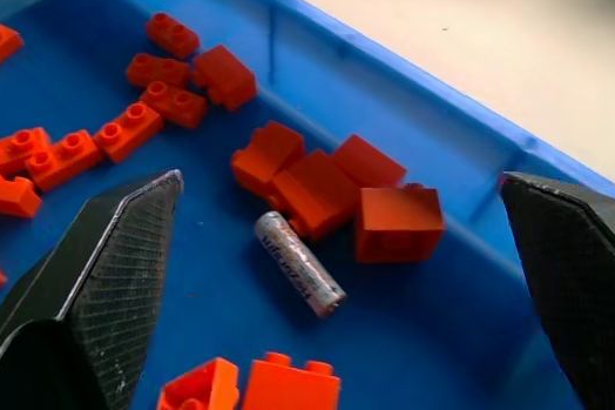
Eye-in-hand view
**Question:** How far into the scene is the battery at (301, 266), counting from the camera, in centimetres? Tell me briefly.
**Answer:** In this image, the depth of the battery at (301, 266) is roughly 17.5cm.

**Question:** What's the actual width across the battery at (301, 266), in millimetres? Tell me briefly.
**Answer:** From the image, the width of the battery at (301, 266) is estimated at 13mm.

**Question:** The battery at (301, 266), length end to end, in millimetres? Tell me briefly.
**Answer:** Tip to tip, the battery at (301, 266) measures about 45mm.

